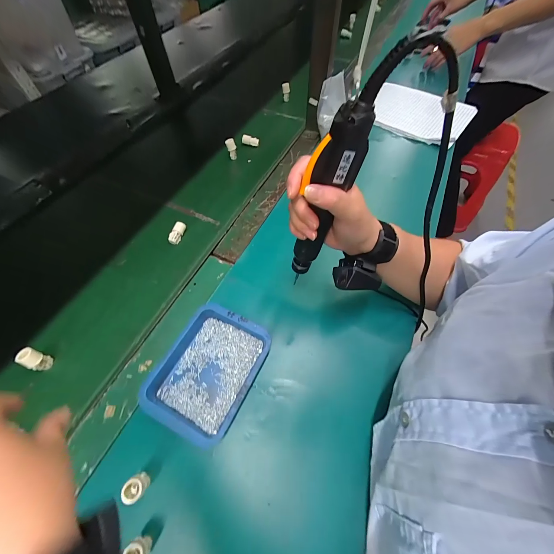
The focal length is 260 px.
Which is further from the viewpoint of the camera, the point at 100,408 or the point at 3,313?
the point at 3,313

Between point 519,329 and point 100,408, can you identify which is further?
point 100,408

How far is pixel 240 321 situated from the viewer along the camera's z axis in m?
0.373

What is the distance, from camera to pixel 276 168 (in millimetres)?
575

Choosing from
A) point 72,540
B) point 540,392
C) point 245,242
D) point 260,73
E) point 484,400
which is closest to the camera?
point 72,540

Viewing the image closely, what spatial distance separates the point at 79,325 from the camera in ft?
1.315

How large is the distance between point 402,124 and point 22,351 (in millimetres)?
1004

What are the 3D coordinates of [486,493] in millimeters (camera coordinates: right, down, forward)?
(122, 125, 150)

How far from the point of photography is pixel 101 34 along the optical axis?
1.726 m

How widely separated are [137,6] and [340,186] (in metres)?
0.723

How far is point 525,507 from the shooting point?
0.136 metres

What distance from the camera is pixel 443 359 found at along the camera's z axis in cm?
23.1

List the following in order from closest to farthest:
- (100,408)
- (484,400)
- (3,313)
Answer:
(484,400), (100,408), (3,313)

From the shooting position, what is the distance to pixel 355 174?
0.791ft

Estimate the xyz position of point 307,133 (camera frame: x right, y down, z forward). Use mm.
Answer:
(75, -351, 635)

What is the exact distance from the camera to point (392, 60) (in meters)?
0.175

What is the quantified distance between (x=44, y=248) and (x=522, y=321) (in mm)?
842

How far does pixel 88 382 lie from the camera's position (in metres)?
0.392

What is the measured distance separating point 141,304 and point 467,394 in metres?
0.450

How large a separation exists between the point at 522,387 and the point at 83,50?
2560 mm

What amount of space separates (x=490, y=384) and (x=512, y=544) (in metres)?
0.089

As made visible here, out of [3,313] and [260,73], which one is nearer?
[3,313]

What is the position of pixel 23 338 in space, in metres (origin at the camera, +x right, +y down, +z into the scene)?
(-0.535, 0.131, 0.546)
